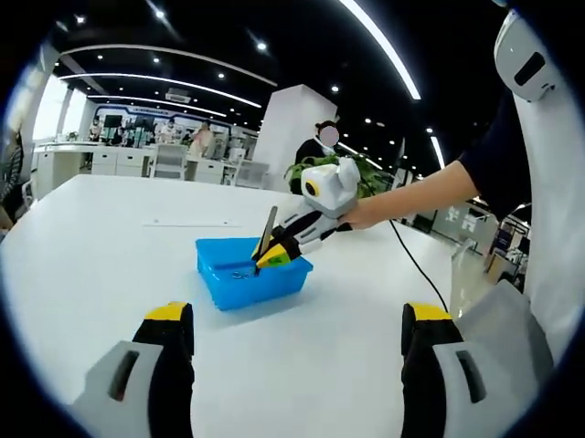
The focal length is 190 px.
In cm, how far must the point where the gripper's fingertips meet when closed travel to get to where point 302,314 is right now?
16.9

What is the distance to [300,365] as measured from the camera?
0.17m

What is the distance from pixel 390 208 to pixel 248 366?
0.963 ft

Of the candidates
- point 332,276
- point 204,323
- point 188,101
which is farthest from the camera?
point 188,101

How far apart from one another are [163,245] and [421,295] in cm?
60.5

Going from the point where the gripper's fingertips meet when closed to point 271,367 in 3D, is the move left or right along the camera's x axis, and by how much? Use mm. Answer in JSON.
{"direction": "left", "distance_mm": 30}

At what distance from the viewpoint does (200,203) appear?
24.49 inches

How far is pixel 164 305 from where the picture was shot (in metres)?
0.19

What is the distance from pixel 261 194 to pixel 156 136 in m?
5.00

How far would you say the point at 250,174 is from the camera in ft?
8.81

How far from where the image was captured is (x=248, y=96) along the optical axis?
4206 mm

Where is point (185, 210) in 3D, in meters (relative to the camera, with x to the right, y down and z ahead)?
(-0.337, -0.028, 0.515)

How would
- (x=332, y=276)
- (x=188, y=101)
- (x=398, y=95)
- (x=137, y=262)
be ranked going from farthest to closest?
(x=188, y=101) → (x=398, y=95) → (x=332, y=276) → (x=137, y=262)

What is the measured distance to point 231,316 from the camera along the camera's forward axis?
0.720 feet

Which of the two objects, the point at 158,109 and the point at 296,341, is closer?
the point at 296,341

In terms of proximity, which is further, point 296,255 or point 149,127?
point 149,127

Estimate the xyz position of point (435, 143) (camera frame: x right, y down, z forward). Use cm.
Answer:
(318.5, -174.7, 333.3)

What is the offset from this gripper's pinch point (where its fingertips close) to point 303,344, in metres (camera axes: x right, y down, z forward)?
(0.006, 0.098, 0.090)

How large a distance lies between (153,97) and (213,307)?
658.1 cm

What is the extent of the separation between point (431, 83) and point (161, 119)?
6443 mm

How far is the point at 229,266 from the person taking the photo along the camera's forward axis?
32.1 cm

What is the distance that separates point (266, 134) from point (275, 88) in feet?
4.01

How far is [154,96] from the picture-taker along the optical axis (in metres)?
3.66

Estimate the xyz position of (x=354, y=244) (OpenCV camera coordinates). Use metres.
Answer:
(0.207, 0.088, 0.670)

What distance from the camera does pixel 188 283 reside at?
0.808ft

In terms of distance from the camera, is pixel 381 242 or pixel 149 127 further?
pixel 149 127

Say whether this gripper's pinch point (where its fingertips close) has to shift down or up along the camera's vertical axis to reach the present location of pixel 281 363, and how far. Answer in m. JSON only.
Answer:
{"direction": "down", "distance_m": 0.100}
